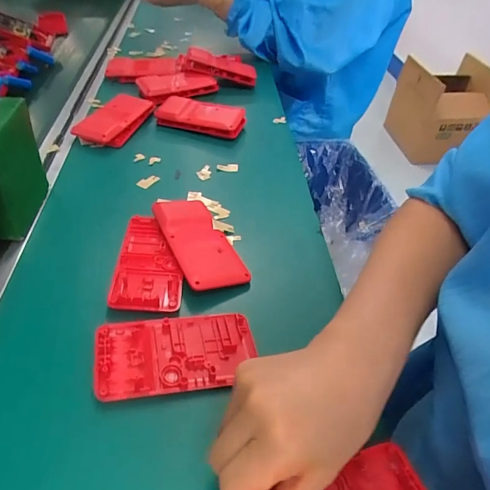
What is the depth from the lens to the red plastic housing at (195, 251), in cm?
38.0
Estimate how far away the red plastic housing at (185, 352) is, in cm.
30.1
